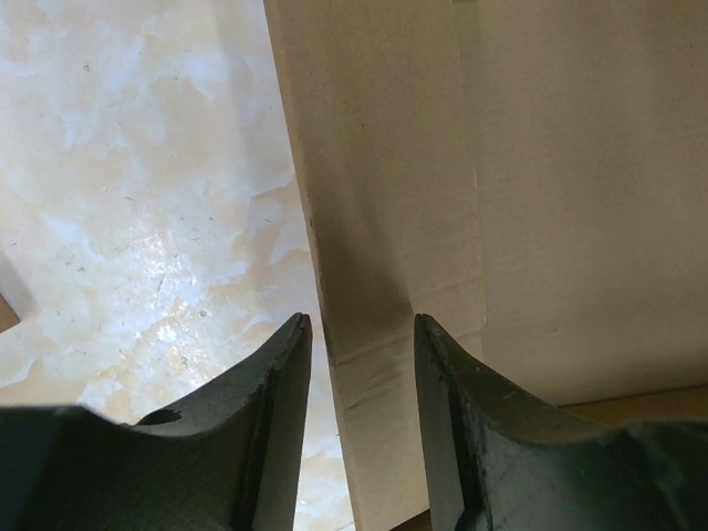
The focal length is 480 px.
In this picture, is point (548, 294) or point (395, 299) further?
point (548, 294)

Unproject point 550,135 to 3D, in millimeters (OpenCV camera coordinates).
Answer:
(77, -51, 184)

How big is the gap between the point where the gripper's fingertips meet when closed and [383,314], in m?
0.01

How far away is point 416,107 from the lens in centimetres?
16.0

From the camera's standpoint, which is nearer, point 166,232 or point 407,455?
point 407,455

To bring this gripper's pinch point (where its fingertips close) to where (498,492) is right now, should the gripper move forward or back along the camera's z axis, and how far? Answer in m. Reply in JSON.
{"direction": "back", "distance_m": 0.091}

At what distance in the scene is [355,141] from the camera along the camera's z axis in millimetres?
146

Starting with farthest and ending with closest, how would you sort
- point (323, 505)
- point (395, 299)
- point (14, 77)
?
point (323, 505) → point (14, 77) → point (395, 299)

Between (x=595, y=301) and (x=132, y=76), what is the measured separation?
208 mm

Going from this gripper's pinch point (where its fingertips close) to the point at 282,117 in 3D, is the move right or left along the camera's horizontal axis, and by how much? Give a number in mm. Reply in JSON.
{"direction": "left", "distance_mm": 30}

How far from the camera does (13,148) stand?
0.19 meters

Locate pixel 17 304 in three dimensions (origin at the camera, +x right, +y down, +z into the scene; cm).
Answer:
(-14.4, 1.7, 20.5)

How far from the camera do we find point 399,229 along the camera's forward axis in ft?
0.52

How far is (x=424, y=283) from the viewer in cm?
16.9

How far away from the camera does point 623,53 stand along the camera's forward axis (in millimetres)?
179

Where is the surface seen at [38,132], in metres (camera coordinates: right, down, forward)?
(-0.124, -0.052, 0.188)

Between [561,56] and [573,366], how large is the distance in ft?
0.42

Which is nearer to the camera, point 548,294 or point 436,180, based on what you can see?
point 436,180

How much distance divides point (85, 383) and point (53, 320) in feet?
0.10

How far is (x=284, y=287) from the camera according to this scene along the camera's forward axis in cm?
20.4

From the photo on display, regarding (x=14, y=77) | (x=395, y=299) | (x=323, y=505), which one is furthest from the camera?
(x=323, y=505)

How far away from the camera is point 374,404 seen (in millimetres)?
157

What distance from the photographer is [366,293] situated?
152 millimetres

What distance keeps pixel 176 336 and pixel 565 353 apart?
0.17m

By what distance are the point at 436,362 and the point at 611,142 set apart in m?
0.14

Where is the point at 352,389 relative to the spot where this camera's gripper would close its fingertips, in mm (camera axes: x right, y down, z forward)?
(-3, 20, 2)

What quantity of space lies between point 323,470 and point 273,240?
112 mm
